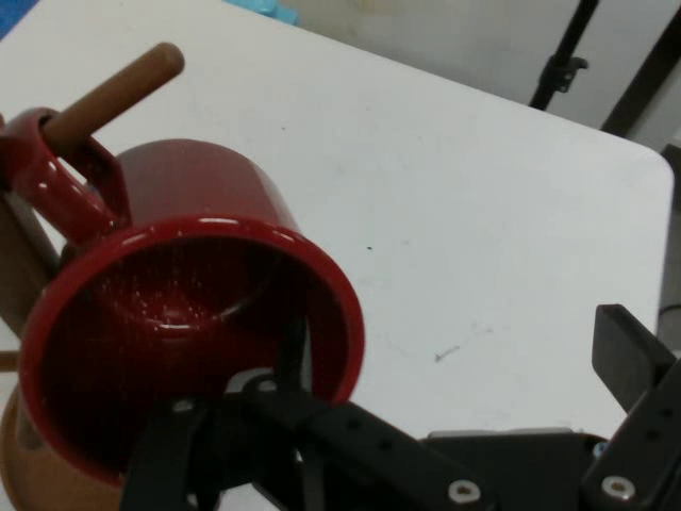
Guess how far the round wooden peg located at <112, 94> is from the lens.
approximately 17.6 centimeters
how long the round wooden peg located at <112, 94> is?
approximately 4.6 centimeters
distance camera the glossy red mug located at <192, 310>
approximately 26.5 centimeters
Give the 3D distance separating the glossy red mug located at <192, 310> and the round wooden peg located at <112, 94>.
approximately 11.2 centimeters
